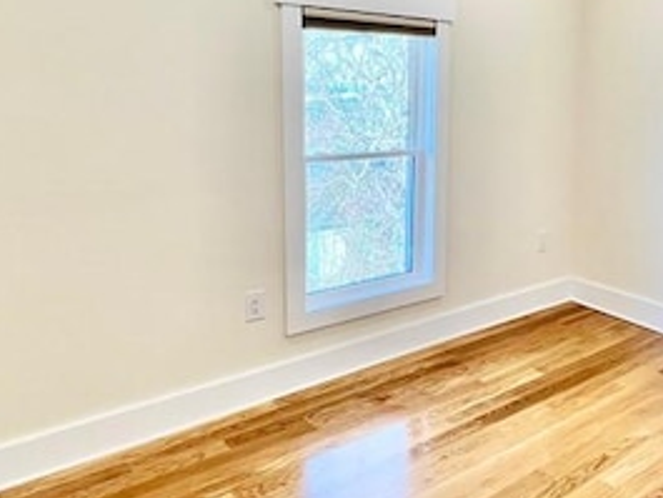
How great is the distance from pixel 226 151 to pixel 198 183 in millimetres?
163

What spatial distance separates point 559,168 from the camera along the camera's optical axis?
12.5 ft

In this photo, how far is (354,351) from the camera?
3.25m

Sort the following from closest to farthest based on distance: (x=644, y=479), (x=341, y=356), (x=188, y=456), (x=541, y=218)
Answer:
(x=644, y=479) < (x=188, y=456) < (x=341, y=356) < (x=541, y=218)

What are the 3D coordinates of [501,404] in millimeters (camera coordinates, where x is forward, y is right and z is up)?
(2858, 747, -656)

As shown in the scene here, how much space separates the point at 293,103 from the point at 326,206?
0.54 metres

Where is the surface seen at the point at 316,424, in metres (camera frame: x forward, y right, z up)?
(2.83, -0.02, -0.68)

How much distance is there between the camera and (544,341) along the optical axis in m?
3.46

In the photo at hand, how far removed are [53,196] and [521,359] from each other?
215 centimetres

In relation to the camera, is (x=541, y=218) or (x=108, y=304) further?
(x=541, y=218)

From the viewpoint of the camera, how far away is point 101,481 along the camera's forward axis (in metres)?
2.59

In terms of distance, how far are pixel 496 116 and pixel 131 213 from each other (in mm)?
1879

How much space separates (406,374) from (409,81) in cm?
141

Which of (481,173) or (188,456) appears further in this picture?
(481,173)

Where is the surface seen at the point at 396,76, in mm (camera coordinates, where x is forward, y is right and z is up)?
(3180, 331, 845)

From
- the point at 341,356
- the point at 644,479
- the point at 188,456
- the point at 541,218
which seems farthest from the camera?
the point at 541,218

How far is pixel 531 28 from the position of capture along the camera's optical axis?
135 inches

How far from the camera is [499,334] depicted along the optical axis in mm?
3607

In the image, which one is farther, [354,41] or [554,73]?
[554,73]

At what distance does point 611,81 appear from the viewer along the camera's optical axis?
3501mm

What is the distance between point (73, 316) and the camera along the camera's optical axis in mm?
2604

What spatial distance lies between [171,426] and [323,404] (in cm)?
59

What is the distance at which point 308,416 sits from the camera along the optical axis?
289cm
